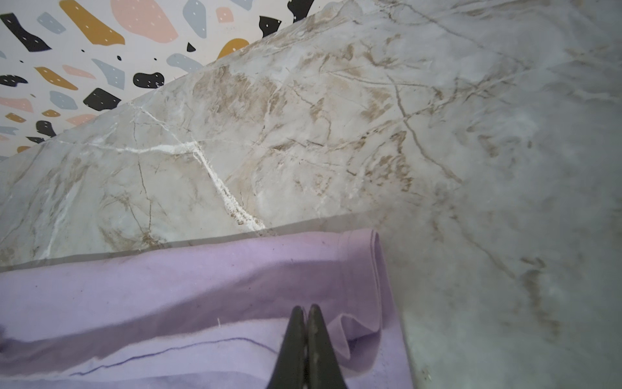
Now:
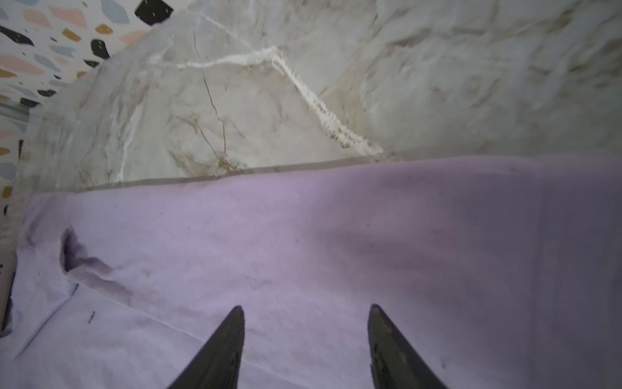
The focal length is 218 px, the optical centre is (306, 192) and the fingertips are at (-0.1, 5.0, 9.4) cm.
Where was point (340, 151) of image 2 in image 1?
[237, 227]
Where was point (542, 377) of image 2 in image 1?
out of view
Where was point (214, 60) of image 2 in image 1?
[148, 148]
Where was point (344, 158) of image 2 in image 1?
[239, 233]
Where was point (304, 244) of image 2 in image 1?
[204, 309]
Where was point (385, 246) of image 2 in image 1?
[260, 304]
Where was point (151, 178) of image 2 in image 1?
[79, 254]
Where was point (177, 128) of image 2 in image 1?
[109, 205]
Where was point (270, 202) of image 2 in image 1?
[179, 274]
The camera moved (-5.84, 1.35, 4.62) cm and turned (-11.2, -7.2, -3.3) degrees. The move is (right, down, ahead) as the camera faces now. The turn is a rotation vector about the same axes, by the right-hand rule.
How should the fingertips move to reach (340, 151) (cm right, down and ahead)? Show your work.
Match in image 1: (237, 227)
Lens distortion: small
Corrected for the turn = (237, 227) rotated by (11.2, 7.2, 3.3) degrees = (266, 181)
Disparity in x = 266 - 340 = -74 px
Pixels from centre = 266 - 306 = -40 px
Depth = (focal length · move right - pixels from centre · move ahead) / disparity = (218 · (-5.84) - (-40) · 4.62) / (-74) = (-1273.12 - (-184.8)) / (-74) = -1088.32 / (-74) = 14.7 cm
Right of the camera ≈ 2.3 cm
Down from the camera ≈ -2.5 cm
From the fingertips = (right, down, depth) - fingertips = (2.3, -2.5, 14.7) - (-0.1, 5.0, 9.4) = (2.4, -7.5, 5.3) cm
Between the fingers? no
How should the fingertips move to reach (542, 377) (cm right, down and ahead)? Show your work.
Match in image 1: out of view, so can't triangulate
Depth ≈ 9.0 cm
Right of the camera ≈ 9.8 cm
Down from the camera ≈ 7.2 cm
From the fingertips = (right, down, depth) - fingertips = (9.8, 7.2, 9.0) - (-0.1, 5.0, 9.4) = (9.9, 2.2, -0.4) cm
Between the fingers? no
